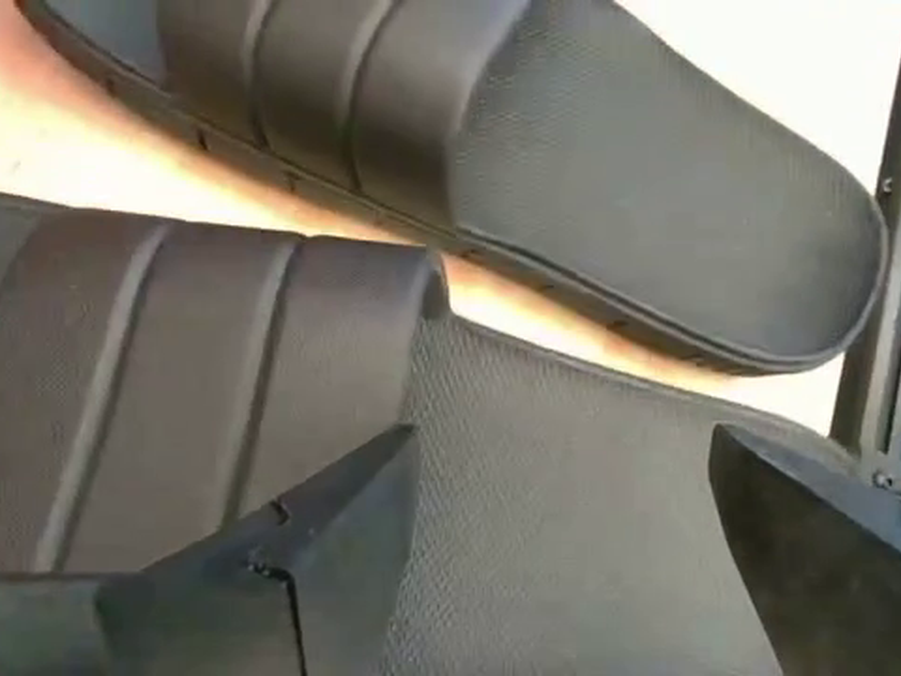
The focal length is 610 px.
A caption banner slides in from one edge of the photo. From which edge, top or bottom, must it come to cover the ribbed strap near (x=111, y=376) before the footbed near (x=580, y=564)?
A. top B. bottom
A.
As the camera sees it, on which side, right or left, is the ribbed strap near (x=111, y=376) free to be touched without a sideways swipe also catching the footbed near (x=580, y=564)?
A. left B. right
A.
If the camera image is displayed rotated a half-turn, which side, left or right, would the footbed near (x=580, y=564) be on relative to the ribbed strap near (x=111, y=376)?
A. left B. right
A.
